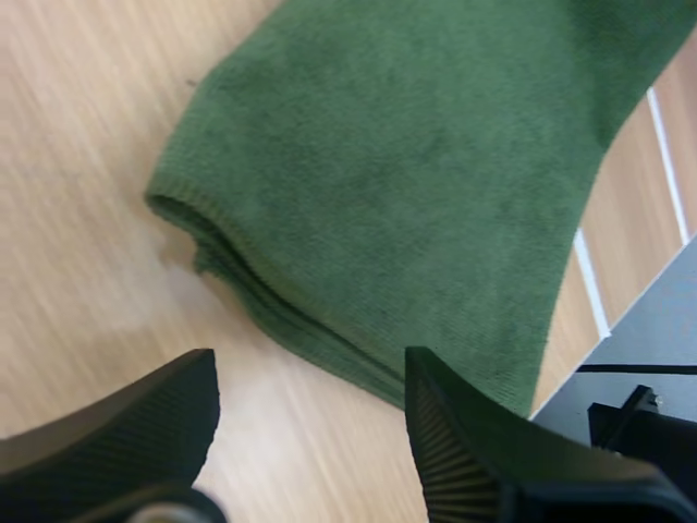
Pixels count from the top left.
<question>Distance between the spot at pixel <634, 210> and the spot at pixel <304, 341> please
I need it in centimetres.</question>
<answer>about 27.6 cm</answer>
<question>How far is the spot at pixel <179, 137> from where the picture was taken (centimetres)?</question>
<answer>about 12.8 cm</answer>
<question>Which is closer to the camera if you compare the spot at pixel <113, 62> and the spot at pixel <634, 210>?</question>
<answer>the spot at pixel <113, 62></answer>
